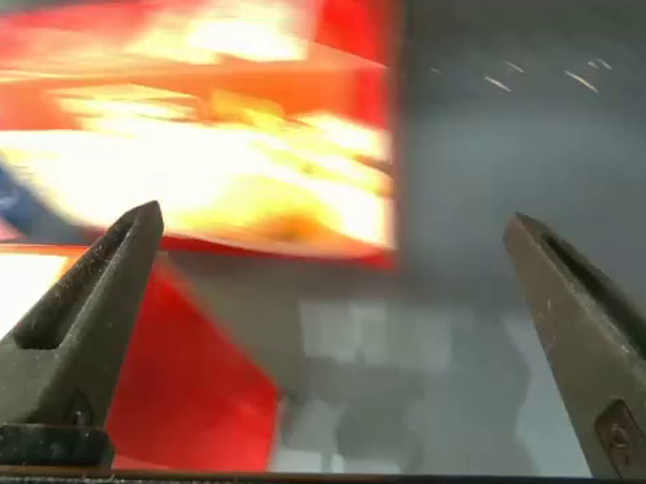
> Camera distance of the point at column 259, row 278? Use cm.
approx. 24.1 centimetres
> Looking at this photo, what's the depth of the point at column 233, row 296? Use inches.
approx. 9.3 inches
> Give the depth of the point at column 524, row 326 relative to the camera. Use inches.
approx. 8.8 inches
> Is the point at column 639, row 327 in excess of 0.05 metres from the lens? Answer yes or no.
yes
